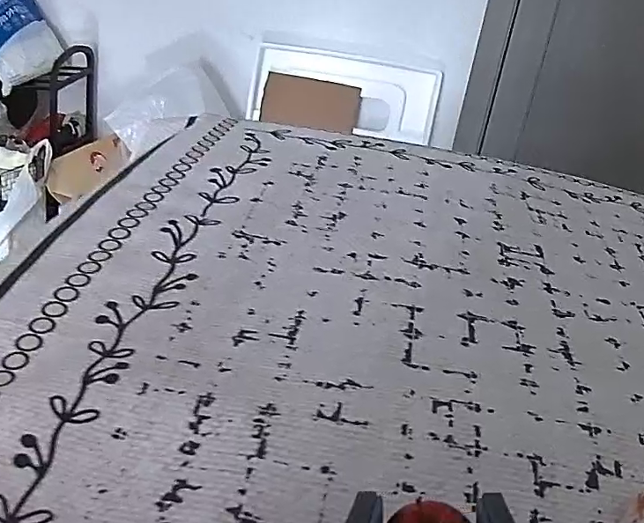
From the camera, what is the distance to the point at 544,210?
1.281 ft

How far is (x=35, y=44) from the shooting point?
1551 mm

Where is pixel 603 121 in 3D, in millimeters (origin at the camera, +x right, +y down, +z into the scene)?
(709, -379, 1561)

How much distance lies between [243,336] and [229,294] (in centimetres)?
3.2

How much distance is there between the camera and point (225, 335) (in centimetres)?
24.3

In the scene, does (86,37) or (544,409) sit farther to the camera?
(86,37)

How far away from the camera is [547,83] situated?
5.067 feet

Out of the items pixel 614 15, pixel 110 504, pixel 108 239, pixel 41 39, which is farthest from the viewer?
pixel 41 39

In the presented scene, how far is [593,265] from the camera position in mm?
332

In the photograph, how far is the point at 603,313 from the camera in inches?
11.32

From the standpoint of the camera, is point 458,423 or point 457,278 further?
point 457,278

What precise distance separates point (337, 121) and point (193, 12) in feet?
1.600

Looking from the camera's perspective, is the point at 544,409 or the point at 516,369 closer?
the point at 544,409

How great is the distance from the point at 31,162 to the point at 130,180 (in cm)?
121.5

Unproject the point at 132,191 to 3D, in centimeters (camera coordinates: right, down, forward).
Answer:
(-10.3, -3.9, 34.4)

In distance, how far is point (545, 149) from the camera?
1.621 meters

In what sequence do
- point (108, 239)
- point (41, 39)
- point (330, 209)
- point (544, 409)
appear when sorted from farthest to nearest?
1. point (41, 39)
2. point (330, 209)
3. point (108, 239)
4. point (544, 409)

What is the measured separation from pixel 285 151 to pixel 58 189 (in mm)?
1253

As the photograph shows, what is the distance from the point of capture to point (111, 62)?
1704 mm

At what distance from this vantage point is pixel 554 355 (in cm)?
25.3

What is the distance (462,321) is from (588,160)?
151.5 centimetres

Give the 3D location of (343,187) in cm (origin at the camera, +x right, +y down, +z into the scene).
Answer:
(1.2, -4.3, 37.9)

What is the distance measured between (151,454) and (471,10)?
1.537 m
